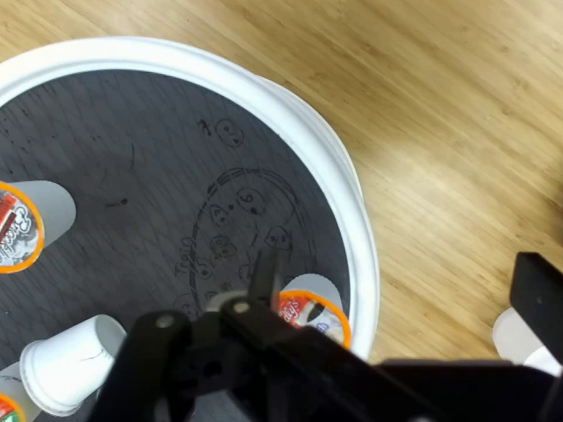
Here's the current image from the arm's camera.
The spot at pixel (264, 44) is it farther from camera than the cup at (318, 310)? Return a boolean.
True
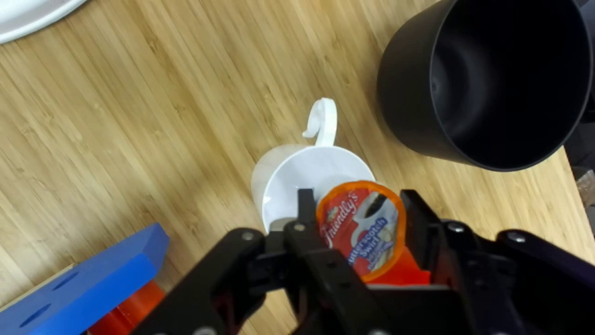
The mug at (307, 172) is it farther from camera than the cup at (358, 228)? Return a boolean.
True
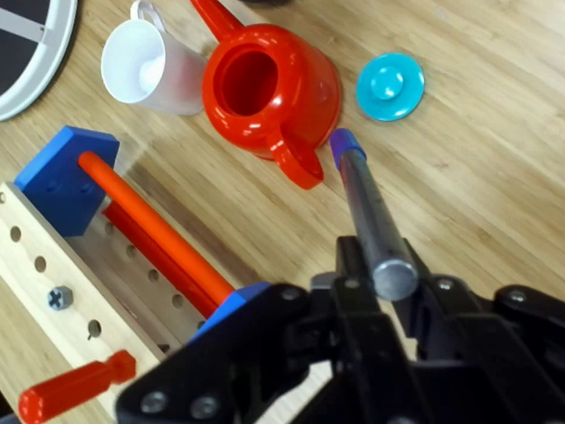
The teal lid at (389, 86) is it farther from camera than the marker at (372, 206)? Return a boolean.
True
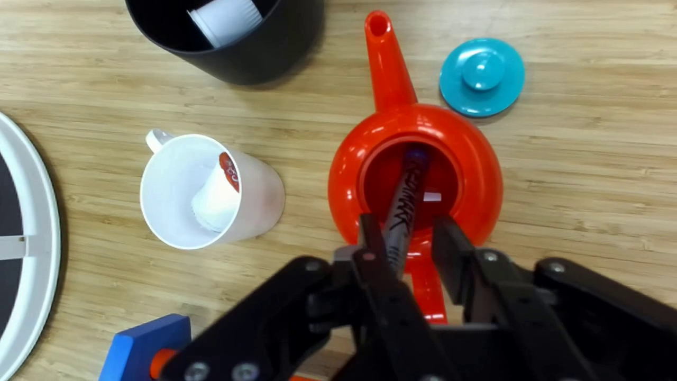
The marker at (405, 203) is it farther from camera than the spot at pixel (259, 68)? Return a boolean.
False
